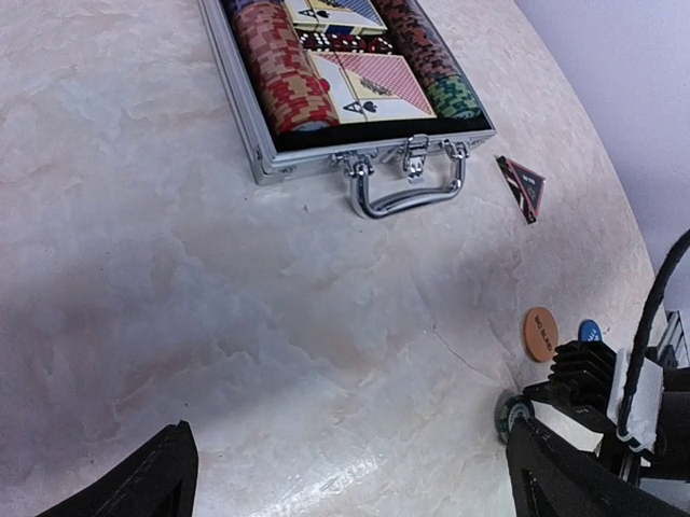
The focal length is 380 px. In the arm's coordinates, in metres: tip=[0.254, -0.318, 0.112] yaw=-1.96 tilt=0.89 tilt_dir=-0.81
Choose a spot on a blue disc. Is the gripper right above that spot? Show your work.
Blue disc: at (588, 331)
Spot straight below the gripper: (259, 418)
Error right in the picture: about 0.321 m
Error up in the picture: about 0.050 m
Picture right, in the arm's axes = (cos(yaw), sin(yaw)) = (cos(-1.96), sin(-1.96)) = (-0.379, -0.925)
Picture up, in the arm's axes = (-sin(yaw), cos(yaw)) = (0.925, -0.379)
Move = error right * picture right + error up * picture up = 0.321 * (-0.379, -0.925) + 0.050 * (0.925, -0.379) = (-0.075, -0.316) m
Goal = tip + move = (0.254, -0.318) + (-0.075, -0.316) = (0.179, -0.634) m
Distance to move = sqrt((-0.075)^2 + (-0.316)^2) = 0.325 m
Lined up (within 0.02 m)? 0.325 >= 0.02, so no
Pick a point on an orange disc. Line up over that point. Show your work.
Orange disc: at (540, 331)
Spot straight below the gripper: (259, 418)
Error right in the picture: about 0.233 m
Error up in the picture: about 0.051 m
Picture right, in the arm's axes = (cos(yaw), sin(yaw)) = (cos(-1.96), sin(-1.96)) = (-0.379, -0.925)
Picture up, in the arm's axes = (-sin(yaw), cos(yaw)) = (0.925, -0.379)
Move = error right * picture right + error up * picture up = 0.233 * (-0.379, -0.925) + 0.051 * (0.925, -0.379) = (-0.041, -0.235) m
Goal = tip + move = (0.254, -0.318) + (-0.041, -0.235) = (0.213, -0.553) m
Distance to move = sqrt((-0.041)^2 + (-0.235)^2) = 0.239 m
Lined up before moving (within 0.02 m)? 0.239 >= 0.02, so no
